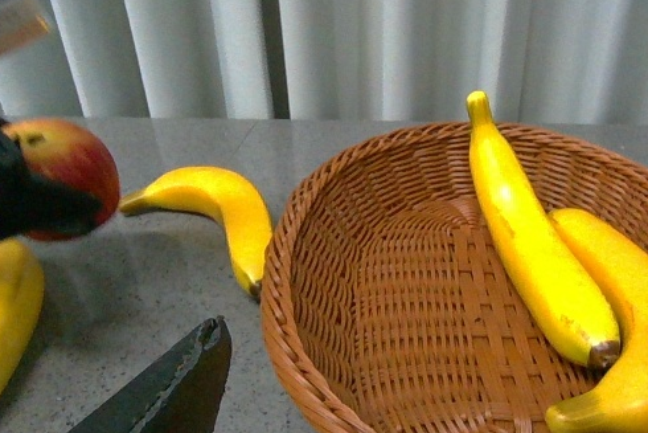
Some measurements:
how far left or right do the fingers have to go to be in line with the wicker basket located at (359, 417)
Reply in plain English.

Taken left-right from the claw, the wicker basket located at (359, 417) is located 1.7 cm to the left.

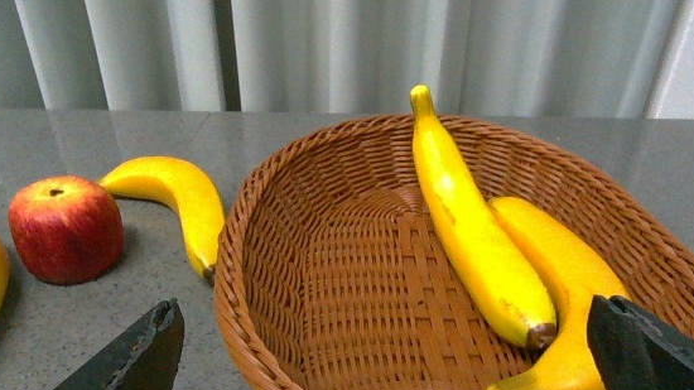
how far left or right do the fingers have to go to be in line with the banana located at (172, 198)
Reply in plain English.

Taken left-right from the claw, the banana located at (172, 198) is located 13.5 cm to the left.

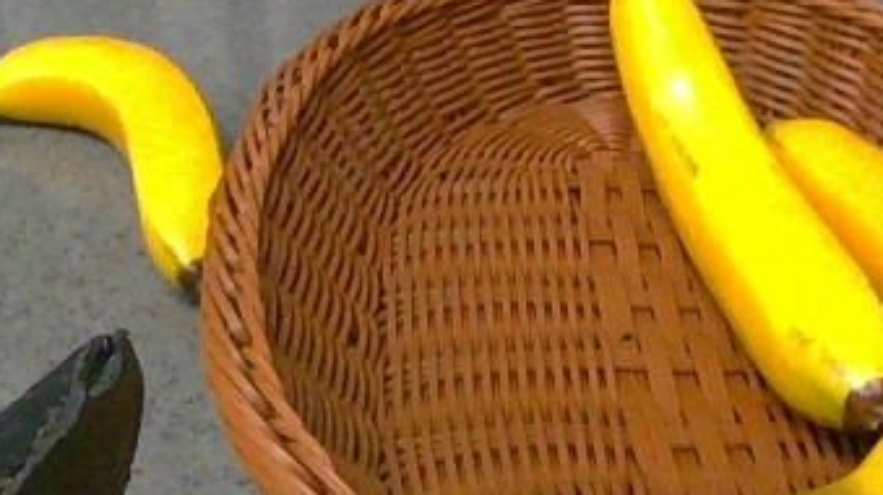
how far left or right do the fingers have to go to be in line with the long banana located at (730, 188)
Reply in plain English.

Taken left-right from the claw, the long banana located at (730, 188) is located 8.0 cm to the right.

